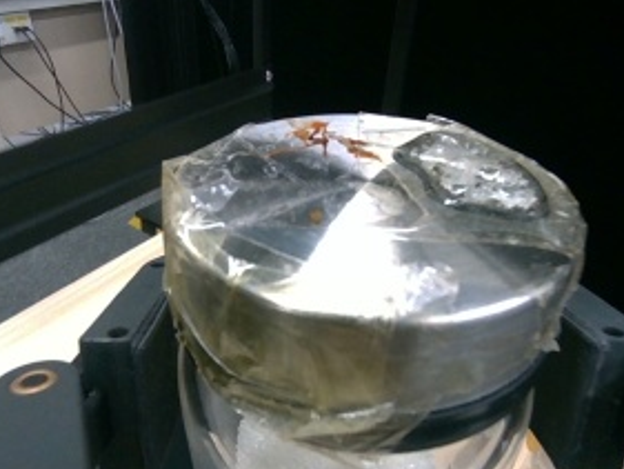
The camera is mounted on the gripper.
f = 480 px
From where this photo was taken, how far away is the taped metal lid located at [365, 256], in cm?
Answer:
about 6.1 centimeters
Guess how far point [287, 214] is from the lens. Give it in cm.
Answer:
about 6.8 centimeters
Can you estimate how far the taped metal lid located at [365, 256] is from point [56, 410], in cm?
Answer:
about 4.4 centimeters
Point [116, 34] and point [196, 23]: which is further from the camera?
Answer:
point [116, 34]
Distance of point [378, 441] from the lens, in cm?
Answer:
about 6.1 centimeters
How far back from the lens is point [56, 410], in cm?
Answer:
about 6.1 centimeters
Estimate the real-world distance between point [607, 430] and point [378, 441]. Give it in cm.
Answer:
about 4.3 centimeters
